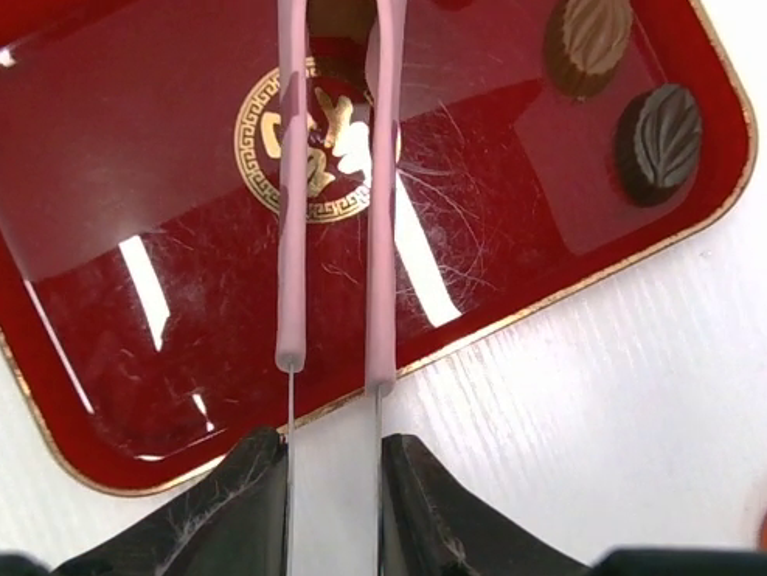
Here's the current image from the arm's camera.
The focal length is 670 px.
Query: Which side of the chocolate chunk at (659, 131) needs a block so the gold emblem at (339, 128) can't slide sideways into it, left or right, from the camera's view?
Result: left
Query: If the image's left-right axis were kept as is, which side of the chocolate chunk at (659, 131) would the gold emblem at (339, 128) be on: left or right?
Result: left
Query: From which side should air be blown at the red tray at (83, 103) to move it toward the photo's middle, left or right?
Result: left
